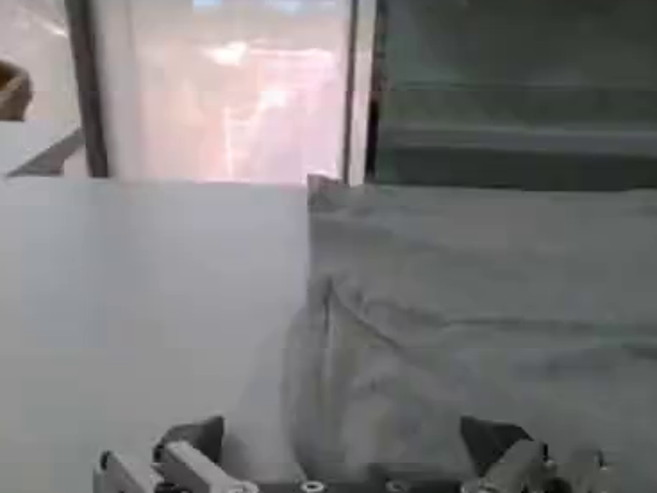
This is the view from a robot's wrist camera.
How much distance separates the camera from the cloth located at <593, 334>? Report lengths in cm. 29.9
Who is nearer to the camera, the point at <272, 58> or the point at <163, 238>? point at <163, 238>
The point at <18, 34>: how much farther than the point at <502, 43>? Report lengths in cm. 22.1
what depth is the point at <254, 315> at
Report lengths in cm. 30.3
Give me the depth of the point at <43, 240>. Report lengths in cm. 37.9
